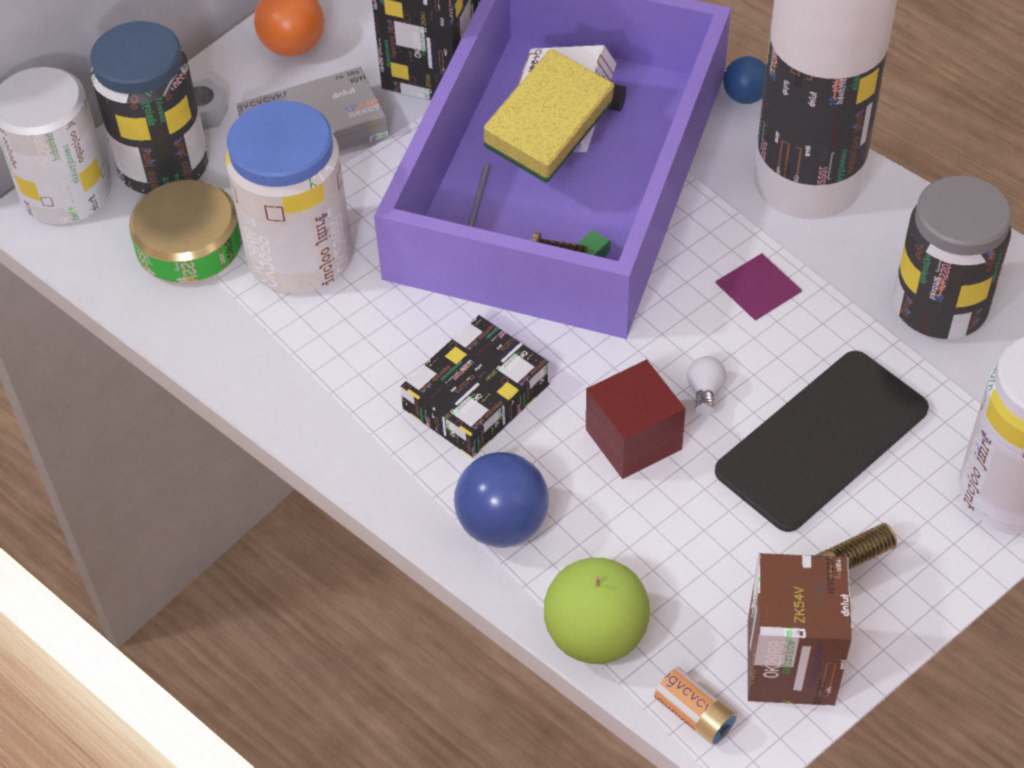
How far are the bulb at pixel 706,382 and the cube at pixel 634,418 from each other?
0.3 ft
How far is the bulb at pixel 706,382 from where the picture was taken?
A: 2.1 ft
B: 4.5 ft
B
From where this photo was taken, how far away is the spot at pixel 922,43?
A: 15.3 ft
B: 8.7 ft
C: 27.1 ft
B
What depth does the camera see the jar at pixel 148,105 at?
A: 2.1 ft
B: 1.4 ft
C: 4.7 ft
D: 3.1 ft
C
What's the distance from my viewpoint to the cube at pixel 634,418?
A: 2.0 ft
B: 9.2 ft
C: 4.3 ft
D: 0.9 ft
C
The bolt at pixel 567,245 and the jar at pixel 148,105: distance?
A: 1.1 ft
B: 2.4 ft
A
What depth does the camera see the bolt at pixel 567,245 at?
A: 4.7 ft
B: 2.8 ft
A
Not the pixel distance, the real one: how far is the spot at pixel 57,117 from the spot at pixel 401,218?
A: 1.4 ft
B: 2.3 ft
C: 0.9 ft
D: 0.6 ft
C
